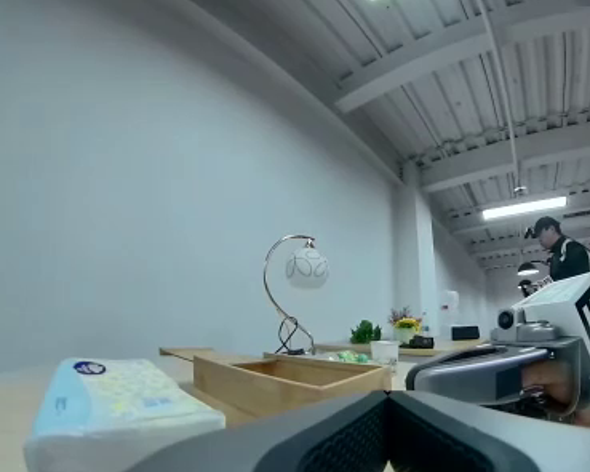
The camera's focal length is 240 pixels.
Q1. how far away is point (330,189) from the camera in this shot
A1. 1.94 m

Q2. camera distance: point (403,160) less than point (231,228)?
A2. no

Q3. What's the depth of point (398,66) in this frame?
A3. 1.60 m

